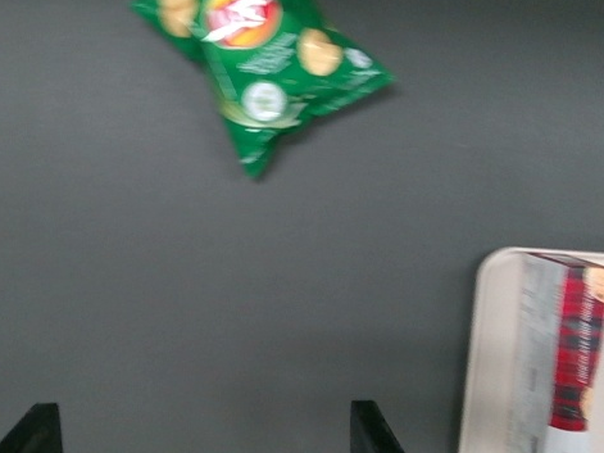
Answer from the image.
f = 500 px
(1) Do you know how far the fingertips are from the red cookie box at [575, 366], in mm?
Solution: Roughly 400 mm.
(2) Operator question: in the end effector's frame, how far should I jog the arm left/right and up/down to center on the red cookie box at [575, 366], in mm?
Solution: 301 mm right / 94 mm down.
